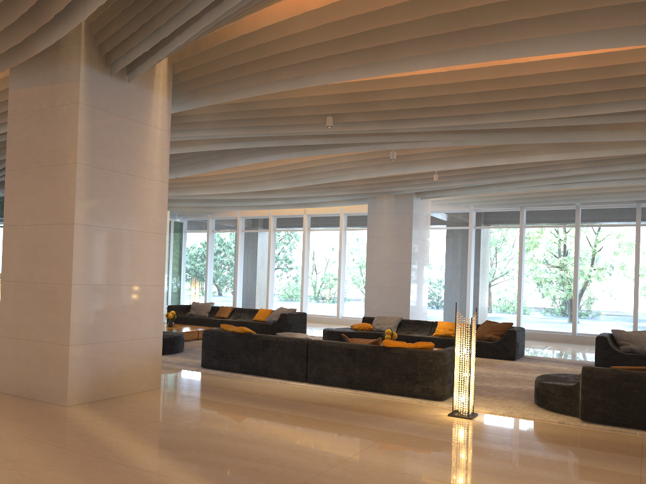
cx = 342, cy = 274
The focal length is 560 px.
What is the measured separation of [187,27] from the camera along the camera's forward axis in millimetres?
4971

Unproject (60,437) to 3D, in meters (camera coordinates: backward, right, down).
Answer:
(-4.67, -2.35, 1.36)

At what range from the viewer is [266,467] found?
4.10m

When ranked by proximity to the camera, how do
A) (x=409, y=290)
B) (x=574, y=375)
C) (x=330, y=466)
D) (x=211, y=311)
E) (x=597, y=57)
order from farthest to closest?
(x=211, y=311) → (x=409, y=290) → (x=574, y=375) → (x=597, y=57) → (x=330, y=466)

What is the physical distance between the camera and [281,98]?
7.61 m

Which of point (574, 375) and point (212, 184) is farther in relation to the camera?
point (212, 184)

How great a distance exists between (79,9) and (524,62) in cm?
466

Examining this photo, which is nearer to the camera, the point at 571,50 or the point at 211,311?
the point at 571,50

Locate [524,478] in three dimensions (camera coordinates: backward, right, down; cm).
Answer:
(-406, 132, 148)

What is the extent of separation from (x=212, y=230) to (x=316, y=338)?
8.83 m

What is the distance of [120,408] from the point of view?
18.8 feet

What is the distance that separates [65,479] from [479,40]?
4883mm

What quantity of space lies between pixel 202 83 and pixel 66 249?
2533mm

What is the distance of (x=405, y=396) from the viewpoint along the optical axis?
6736 millimetres

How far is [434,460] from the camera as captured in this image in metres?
4.39

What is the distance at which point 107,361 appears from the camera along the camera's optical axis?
241 inches

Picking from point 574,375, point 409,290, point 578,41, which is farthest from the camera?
point 409,290

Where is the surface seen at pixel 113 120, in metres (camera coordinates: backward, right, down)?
(-6.12, -2.50, -1.68)

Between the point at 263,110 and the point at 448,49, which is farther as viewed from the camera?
the point at 263,110

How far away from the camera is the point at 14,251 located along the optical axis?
621 centimetres

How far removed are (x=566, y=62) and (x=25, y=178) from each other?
6.14m

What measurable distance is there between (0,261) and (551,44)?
15.0 metres

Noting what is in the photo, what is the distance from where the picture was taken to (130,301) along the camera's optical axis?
637cm
